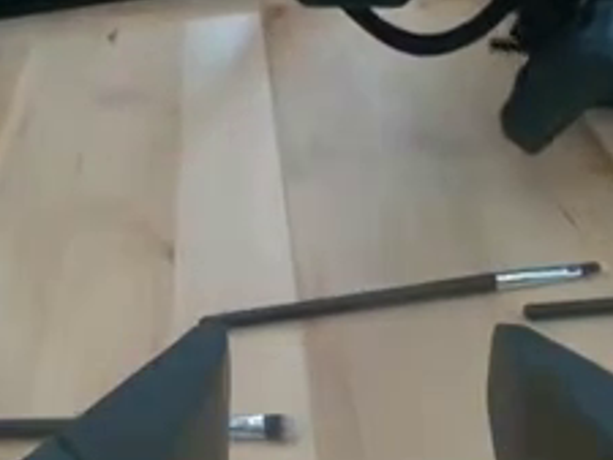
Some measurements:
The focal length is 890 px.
What's the depth to the surface at column 148, row 434? Give it in cm. Answer: 7.4 cm.
Is the distance from the camera to the surface at column 554, row 268 greater than the distance to the surface at column 347, row 431? Reply YES or NO. Answer: YES.
The surface at column 72, row 58 and the surface at column 598, row 36: which of them is farther from the lens? Answer: The surface at column 72, row 58.
What depth does the camera see the surface at column 336, row 235 at? Give it in cm. Answer: 34.8 cm.
